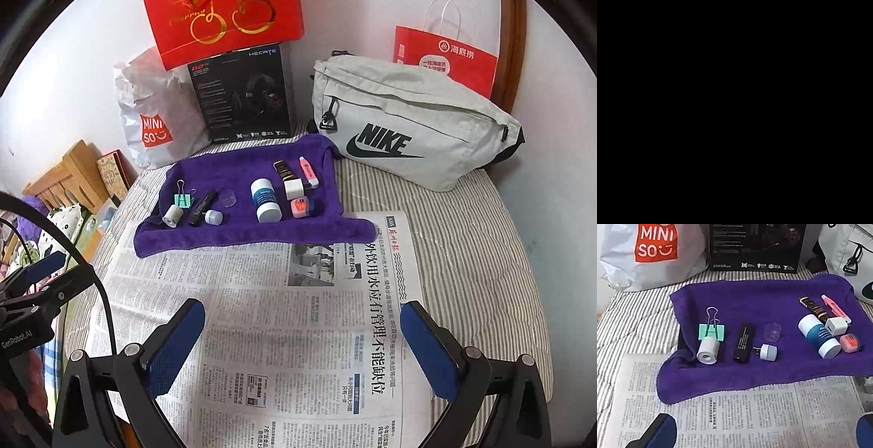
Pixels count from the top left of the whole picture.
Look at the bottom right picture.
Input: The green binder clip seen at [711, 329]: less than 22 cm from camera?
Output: No
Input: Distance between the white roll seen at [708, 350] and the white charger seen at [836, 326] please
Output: 21.5 cm
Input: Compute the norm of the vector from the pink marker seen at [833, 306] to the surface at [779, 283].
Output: 11.5 cm
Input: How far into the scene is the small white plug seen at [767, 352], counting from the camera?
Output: 33.7 cm
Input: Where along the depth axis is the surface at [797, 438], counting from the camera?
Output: 26.7 cm
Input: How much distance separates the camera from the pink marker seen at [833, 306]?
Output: 43.1 cm
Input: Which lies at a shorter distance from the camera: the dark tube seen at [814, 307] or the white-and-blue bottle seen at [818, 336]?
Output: The white-and-blue bottle
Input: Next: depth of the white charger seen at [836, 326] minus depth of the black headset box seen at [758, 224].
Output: -8.6 cm
